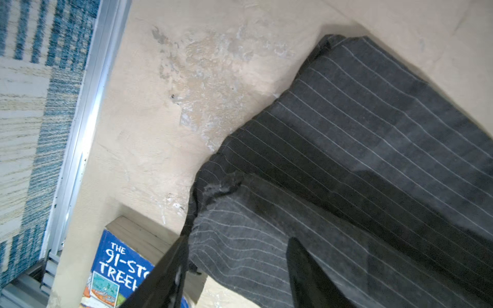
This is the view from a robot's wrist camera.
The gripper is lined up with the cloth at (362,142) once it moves 4.6 inches right and 0.8 inches up.
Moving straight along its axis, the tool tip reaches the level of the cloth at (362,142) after 3.2 inches.
